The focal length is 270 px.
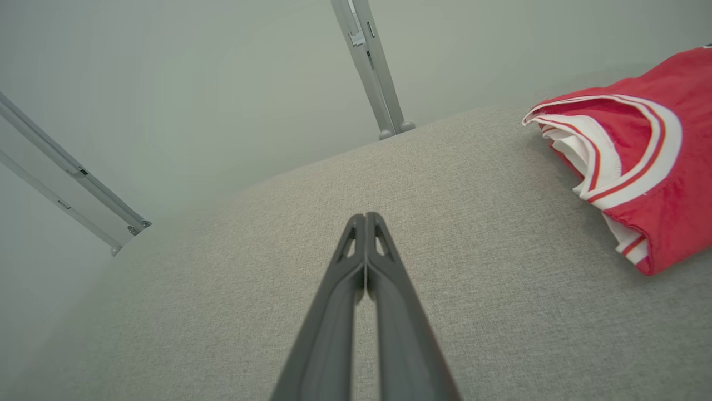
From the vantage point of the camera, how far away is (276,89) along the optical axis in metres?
0.62

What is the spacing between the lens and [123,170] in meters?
0.78

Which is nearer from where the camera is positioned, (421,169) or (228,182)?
(421,169)

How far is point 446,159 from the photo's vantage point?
0.34m

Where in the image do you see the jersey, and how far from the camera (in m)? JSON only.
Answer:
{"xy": [640, 167], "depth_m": 0.185}

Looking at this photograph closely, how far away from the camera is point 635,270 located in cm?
18.2

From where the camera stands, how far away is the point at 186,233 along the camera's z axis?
1.587 ft

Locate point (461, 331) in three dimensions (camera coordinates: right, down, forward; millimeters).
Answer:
(78, 96, 199)

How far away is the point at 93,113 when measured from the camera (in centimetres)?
66.0

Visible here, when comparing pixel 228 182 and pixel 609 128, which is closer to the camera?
pixel 609 128

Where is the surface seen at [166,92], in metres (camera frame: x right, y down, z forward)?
(-0.443, -0.250, 0.628)

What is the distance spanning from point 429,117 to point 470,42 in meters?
0.17

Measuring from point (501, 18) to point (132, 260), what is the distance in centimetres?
84.7

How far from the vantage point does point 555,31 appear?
0.53 metres

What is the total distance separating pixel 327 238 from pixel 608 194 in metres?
0.25

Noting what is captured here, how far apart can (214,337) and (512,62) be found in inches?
27.87

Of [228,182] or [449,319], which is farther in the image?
[228,182]

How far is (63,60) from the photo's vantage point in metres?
0.57
